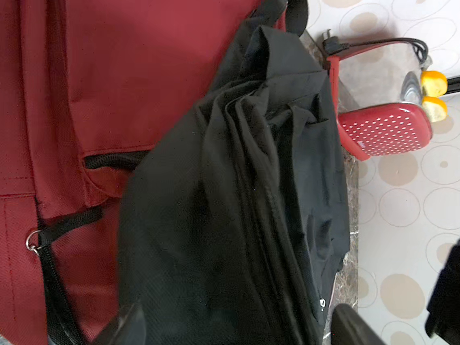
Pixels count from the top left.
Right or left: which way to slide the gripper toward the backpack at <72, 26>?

Left

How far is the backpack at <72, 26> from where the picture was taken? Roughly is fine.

Roughly 193 millimetres

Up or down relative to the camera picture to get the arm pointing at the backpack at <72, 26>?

Up

